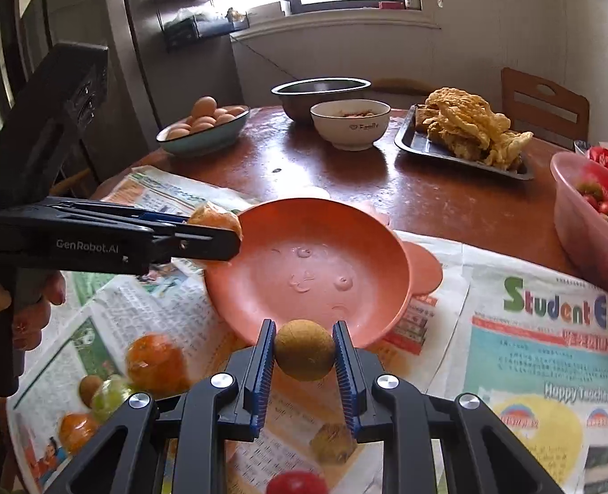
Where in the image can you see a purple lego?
purple lego not visible
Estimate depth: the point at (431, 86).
about 92.1 centimetres
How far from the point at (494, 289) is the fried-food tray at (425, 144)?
about 28.3 centimetres
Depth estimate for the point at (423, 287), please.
about 15.6 centimetres
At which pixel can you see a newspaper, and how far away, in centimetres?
(531, 347), 13.1 centimetres
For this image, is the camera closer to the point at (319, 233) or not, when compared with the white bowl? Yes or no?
yes
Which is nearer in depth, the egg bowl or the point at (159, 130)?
the egg bowl
